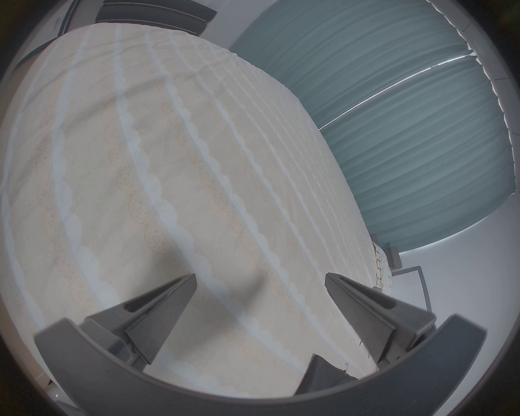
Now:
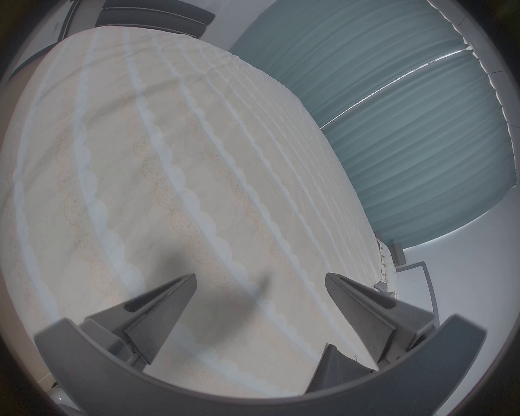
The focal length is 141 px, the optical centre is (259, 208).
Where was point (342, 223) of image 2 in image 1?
[337, 229]
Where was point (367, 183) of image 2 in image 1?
[365, 186]
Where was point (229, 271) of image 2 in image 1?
[208, 290]
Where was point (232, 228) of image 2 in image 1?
[212, 243]
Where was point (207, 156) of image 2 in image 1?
[189, 162]
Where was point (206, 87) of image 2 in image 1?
[196, 86]
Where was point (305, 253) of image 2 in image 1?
[295, 265]
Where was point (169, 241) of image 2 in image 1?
[143, 259]
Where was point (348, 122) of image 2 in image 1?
[347, 124]
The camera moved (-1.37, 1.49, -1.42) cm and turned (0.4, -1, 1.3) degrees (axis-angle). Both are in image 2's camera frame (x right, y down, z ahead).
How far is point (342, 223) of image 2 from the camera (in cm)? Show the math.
In image 1: (337, 229)
Lens distortion: too large to triangulate
Depth ~ 41.2 cm
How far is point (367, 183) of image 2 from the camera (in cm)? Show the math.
In image 1: (365, 186)
Lens distortion: too large to triangulate
Depth ~ 120.7 cm
